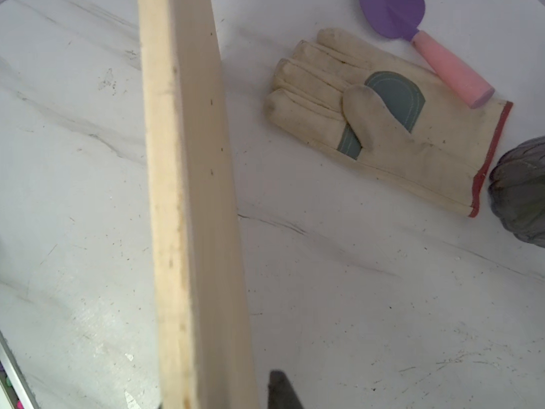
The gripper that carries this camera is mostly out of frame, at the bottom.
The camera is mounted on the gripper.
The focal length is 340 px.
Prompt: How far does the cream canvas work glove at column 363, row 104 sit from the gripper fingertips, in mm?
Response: 342

